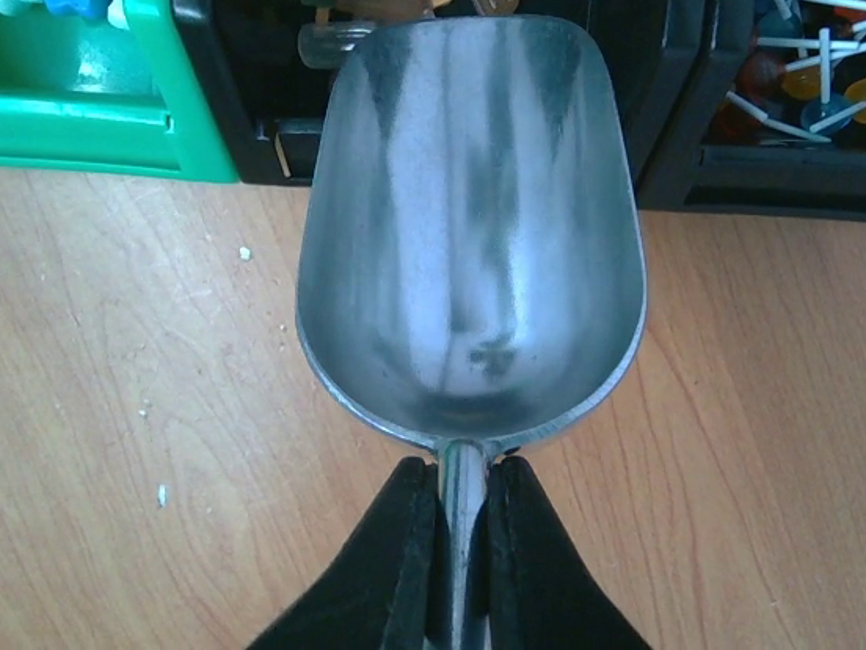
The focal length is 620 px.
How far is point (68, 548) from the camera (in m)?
0.25
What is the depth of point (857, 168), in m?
0.18
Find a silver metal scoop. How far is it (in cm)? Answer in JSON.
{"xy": [474, 272], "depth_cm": 11.0}
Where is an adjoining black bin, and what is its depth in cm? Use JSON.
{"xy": [240, 14], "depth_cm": 15.4}
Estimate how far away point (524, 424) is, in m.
0.09
